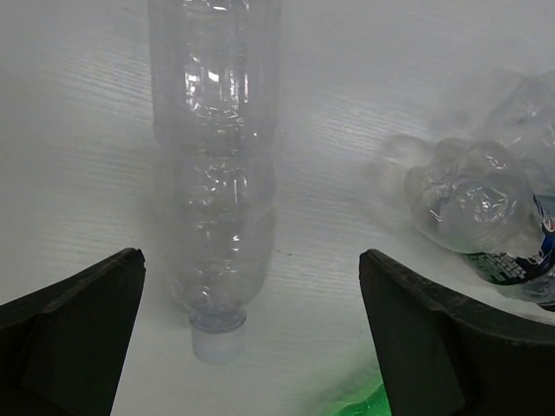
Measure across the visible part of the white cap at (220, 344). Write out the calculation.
True span ~ 3.4 cm
Edges: (192, 346), (244, 343)
Apparent span = sqrt((244 - 192)**2 + (346 - 343)**2) = 52 px
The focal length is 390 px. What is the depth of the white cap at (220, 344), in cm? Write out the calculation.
Distance from the camera = focal length * true span / apparent span = 390 * 3.4 / 52 = 25.5 cm
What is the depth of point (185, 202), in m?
0.236
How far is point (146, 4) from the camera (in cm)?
21.2
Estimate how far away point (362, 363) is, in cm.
27.9
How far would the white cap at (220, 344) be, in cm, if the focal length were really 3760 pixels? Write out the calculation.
Distance from the camera = focal length * true span / apparent span = 3760 * 3.4 / 52 = 245.8 cm
